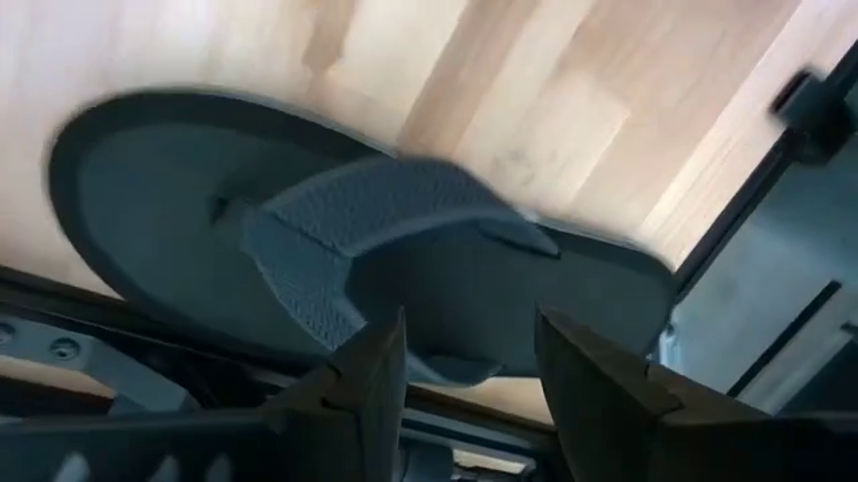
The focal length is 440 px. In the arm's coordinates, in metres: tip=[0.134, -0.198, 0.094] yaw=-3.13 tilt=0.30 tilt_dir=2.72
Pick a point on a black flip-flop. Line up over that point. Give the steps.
Black flip-flop: at (255, 225)
Where the gripper would land: (397, 193)
Offset right in the image ~ -0.055 m
Offset up in the image ~ 0.009 m, ignoring height (the point only appears below the landing spot because of the viewpoint)
Image right, in the arm's axes = (cos(yaw), sin(yaw)) = (cos(-3.13), sin(-3.13)) = (-1.000, -0.012)
Image up, in the arm's axes = (-sin(yaw), cos(yaw)) = (0.012, -1.000)
Move = offset right * image right + offset up * image up = -0.055 * (-1.000, -0.012) + 0.009 * (0.012, -1.000) = (0.055, -0.008) m
New position = tip + move = (0.134, -0.198) + (0.055, -0.008) = (0.189, -0.206) m
Length of the move = sqrt(0.055**2 + (-0.008)**2) = 0.056 m
Lined up before moving (within 0.02 m)? 0.056 >= 0.02, so no
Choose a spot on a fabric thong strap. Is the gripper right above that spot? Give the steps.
Fabric thong strap: at (341, 213)
Where the gripper would land: (397, 193)
Offset right in the image ~ -0.027 m
Offset up in the image ~ 0.011 m, ignoring height (the point only appears below the landing spot because of the viewpoint)
Image right, in the arm's axes = (cos(yaw), sin(yaw)) = (cos(-3.13), sin(-3.13)) = (-1.000, -0.012)
Image up, in the arm's axes = (-sin(yaw), cos(yaw)) = (0.012, -1.000)
Move = offset right * image right + offset up * image up = -0.027 * (-1.000, -0.012) + 0.011 * (0.012, -1.000) = (0.027, -0.011) m
New position = tip + move = (0.134, -0.198) + (0.027, -0.011) = (0.161, -0.209) m
Length of the move = sqrt(0.027**2 + (-0.011)**2) = 0.029 m
Lined up (within 0.02 m)? 0.029 >= 0.02, so no
